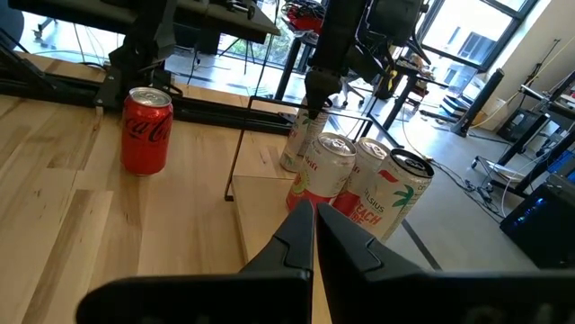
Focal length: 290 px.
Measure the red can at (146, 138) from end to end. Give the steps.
True size ≈ 13.1 cm
Edges: (144, 175), (149, 87)
Size in pixels = √((149 - 144)² + (175 - 87)²) = 88 px
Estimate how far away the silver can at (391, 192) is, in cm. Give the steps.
True size ≈ 5.2 cm
Edges: (374, 179), (411, 207)
Size in pixels = √((411 - 374)² + (207 - 179)²) = 46 px
Depth = focal length · true size / size in pixels = 290 · 5.2 / 46 = 32.8 cm
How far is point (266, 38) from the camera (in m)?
1.01
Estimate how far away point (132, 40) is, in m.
0.49
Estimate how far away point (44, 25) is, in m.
2.45
